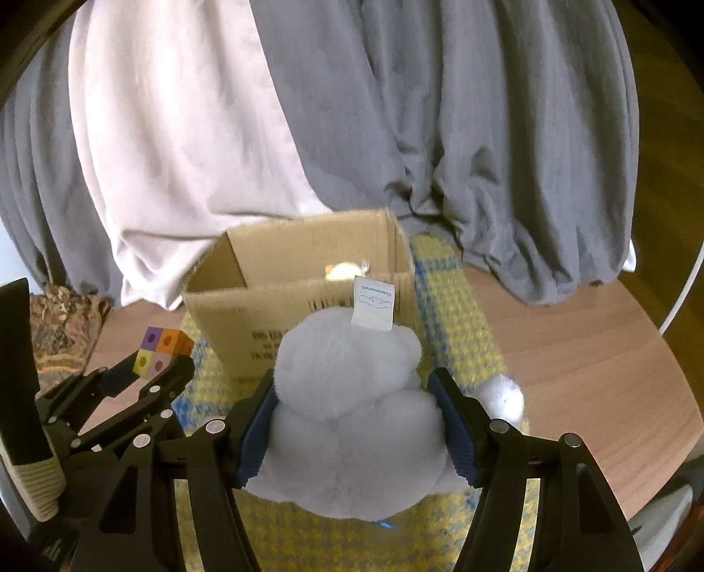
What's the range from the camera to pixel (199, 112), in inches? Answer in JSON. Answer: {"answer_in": 11.8}
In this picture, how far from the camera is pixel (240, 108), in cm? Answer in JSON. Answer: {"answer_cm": 34.2}
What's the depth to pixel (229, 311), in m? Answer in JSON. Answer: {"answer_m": 0.245}
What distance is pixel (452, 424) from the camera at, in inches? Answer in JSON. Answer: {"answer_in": 3.2}
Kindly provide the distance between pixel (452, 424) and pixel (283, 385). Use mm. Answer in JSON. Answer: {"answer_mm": 60}
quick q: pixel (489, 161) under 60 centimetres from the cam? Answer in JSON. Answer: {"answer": true}
